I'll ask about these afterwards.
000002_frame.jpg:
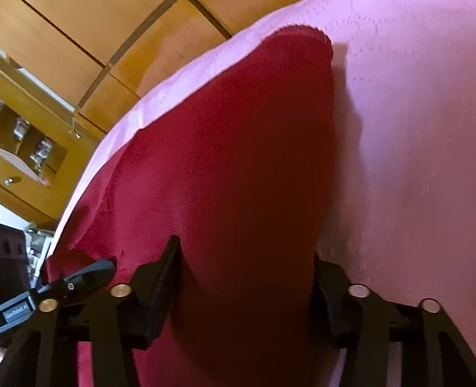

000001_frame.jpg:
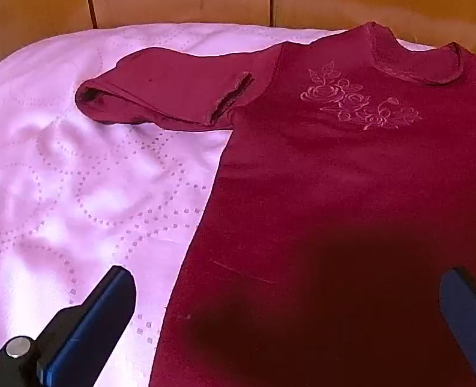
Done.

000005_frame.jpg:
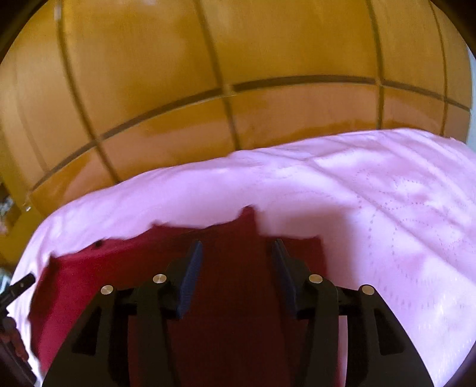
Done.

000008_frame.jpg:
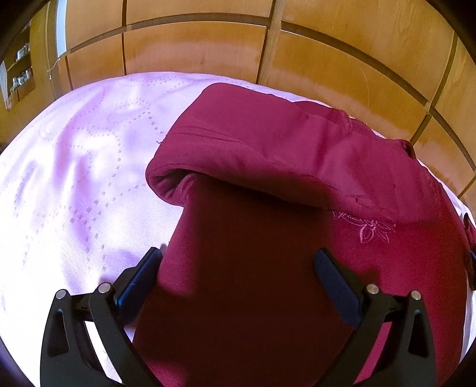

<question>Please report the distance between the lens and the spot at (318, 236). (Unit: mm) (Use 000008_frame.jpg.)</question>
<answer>118 mm</answer>
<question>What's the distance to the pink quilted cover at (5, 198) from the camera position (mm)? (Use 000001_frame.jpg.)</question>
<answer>334 mm</answer>
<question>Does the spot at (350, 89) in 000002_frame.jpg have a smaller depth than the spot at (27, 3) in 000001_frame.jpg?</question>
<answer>Yes</answer>
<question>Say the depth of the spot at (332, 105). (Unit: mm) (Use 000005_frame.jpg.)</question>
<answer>340 mm</answer>
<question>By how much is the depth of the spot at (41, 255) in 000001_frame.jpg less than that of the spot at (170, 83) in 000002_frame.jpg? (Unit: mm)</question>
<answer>188 mm</answer>
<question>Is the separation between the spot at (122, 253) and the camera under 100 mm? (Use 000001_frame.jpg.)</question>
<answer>No</answer>
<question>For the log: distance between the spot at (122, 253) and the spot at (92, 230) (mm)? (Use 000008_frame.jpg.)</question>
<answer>35 mm</answer>
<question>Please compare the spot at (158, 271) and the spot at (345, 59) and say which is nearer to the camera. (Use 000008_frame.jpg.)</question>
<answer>The spot at (158, 271)</answer>
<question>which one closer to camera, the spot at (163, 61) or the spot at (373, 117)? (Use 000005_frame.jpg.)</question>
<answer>The spot at (163, 61)</answer>
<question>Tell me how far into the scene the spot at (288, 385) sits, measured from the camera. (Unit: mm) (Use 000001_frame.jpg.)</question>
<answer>209 mm</answer>
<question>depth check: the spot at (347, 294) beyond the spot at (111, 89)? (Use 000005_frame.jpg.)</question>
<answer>No</answer>
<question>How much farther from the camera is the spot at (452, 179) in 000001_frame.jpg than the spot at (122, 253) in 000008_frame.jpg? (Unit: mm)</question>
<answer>205 mm</answer>
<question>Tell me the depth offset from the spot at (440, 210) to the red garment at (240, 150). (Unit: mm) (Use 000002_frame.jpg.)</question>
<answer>40 mm</answer>
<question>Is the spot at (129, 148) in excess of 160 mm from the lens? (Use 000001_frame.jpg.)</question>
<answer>Yes</answer>
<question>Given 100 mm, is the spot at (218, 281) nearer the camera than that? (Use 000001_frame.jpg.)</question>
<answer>No</answer>
